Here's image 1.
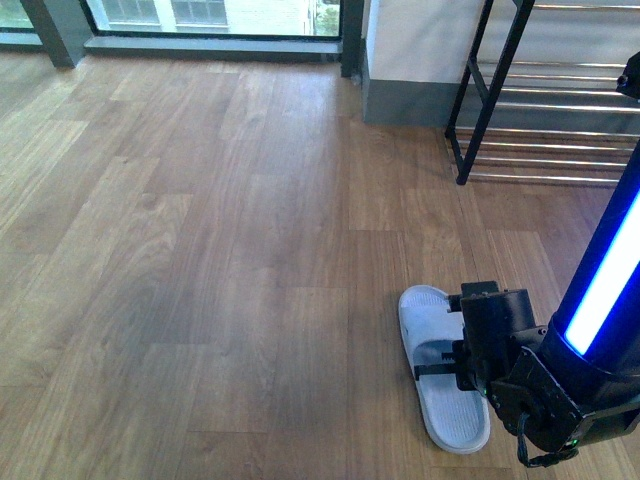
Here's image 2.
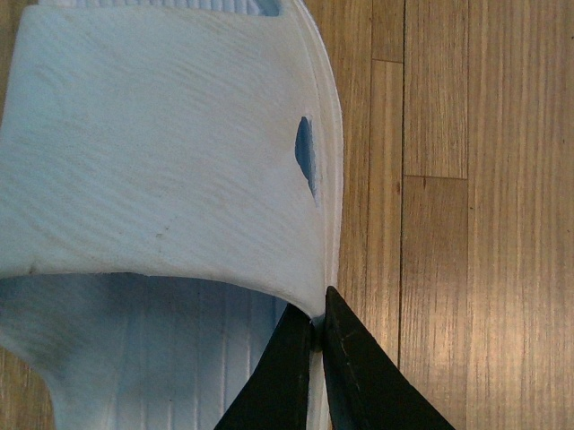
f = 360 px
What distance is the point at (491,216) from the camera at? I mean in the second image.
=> The point at (491,216) appears at a camera distance of 18.0 cm.
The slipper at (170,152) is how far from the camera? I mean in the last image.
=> The slipper at (170,152) sits 7.2 cm from the camera.
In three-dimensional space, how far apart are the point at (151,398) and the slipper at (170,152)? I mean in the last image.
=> As the crow flies, the point at (151,398) to the slipper at (170,152) is 9.6 cm.
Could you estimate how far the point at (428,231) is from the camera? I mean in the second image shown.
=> Along the camera's viewing axis, the point at (428,231) is 17.3 cm out.
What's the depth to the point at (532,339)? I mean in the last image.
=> The camera sees the point at (532,339) at a depth of 17.8 cm.
